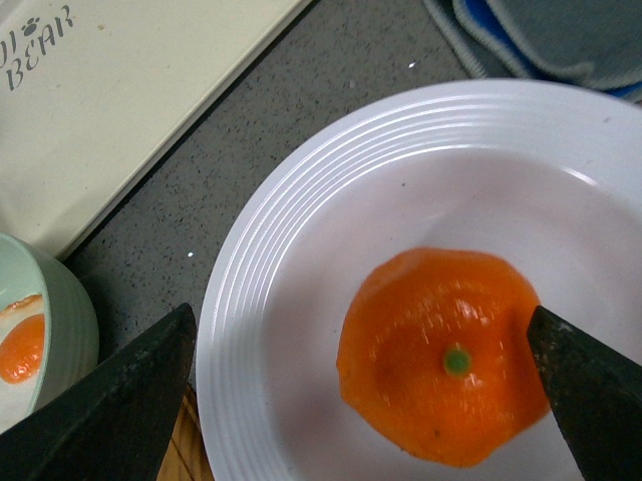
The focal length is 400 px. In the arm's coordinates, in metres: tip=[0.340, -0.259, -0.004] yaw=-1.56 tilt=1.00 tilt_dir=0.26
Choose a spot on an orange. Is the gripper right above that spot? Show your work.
Orange: at (440, 355)
Where the gripper would land: (376, 334)
Error right in the picture ≈ 0.018 m
Error up in the picture ≈ -0.007 m
Picture right, in the arm's axes = (cos(yaw), sin(yaw)) = (cos(-1.56), sin(-1.56)) = (0.011, -1.000)
Picture up, in the arm's axes = (-sin(yaw), cos(yaw)) = (1.000, 0.011)
Move = error right × picture right + error up × picture up = 0.018 × (0.011, -1.000) + (-0.007) × (1.000, 0.011) = (-0.007, -0.018) m
Target = tip + move = (0.340, -0.259) + (-0.007, -0.018) = (0.333, -0.277) m
Length of the move = √((-0.007)² + (-0.018)²) = 0.019 m
Lined up (within 0.02 m)? 0.019 < 0.02, so yes
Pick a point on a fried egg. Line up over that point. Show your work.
Fried egg: at (20, 347)
Where the gripper would land: (376, 334)
Error right in the picture ≈ -0.218 m
Error up in the picture ≈ 0.012 m (measured in the arm's xy plane; from this camera angle, the point appears below the landing spot)
Picture right, in the arm's axes = (cos(yaw), sin(yaw)) = (cos(-1.56), sin(-1.56)) = (0.011, -1.000)
Picture up, in the arm's axes = (-sin(yaw), cos(yaw)) = (1.000, 0.011)
Move = error right × picture right + error up × picture up = -0.218 × (0.011, -1.000) + 0.012 × (1.000, 0.011) = (0.010, 0.218) m
Target = tip + move = (0.340, -0.259) + (0.010, 0.218) = (0.350, -0.041) m
Length of the move = √(0.010² + 0.218²) = 0.218 m
Lined up to begin with (within 0.02 m)? 0.218 ≥ 0.02, so no
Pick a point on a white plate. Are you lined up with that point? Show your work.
White plate: at (252, 302)
Where the gripper would land: (376, 334)
Error right in the picture ≈ -0.067 m
Error up in the picture ≈ 0.027 m
Picture right, in the arm's axes = (cos(yaw), sin(yaw)) = (cos(-1.56), sin(-1.56)) = (0.011, -1.000)
Picture up, in the arm's axes = (-sin(yaw), cos(yaw)) = (1.000, 0.011)
Move = error right × picture right + error up × picture up = -0.067 × (0.011, -1.000) + 0.027 × (1.000, 0.011) = (0.026, 0.067) m
Target = tip + move = (0.340, -0.259) + (0.026, 0.067) = (0.366, -0.192) m
Length of the move = √(0.026² + 0.067²) = 0.072 m
Lined up (within 0.02 m)? 0.072 ≥ 0.02, so no
